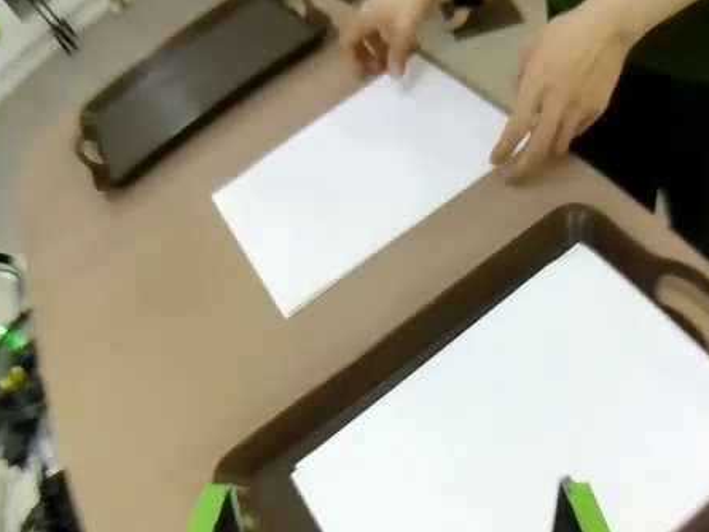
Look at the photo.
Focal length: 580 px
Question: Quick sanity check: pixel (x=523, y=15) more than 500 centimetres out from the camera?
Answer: nope

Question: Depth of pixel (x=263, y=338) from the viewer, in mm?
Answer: About 524 millimetres.

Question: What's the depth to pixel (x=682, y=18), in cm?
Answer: Its depth is about 51 centimetres.

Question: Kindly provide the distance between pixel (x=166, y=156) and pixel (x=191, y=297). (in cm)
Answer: It's about 26 centimetres.

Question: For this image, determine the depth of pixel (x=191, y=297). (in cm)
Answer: It's 59 centimetres away.

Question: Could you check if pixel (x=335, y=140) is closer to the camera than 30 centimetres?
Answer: nope

